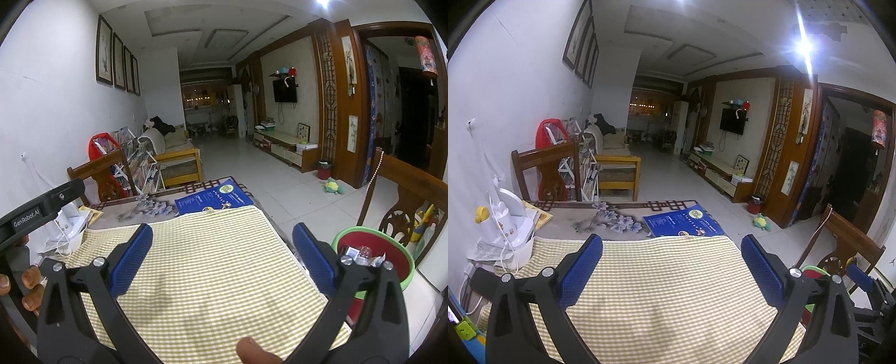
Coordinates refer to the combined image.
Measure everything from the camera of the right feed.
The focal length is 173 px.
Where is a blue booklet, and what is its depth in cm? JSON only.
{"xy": [683, 223], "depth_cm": 62.9}
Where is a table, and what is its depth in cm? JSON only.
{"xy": [574, 221], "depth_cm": 53.1}
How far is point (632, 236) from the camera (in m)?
0.532
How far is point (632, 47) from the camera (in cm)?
230.7
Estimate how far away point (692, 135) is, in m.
4.659
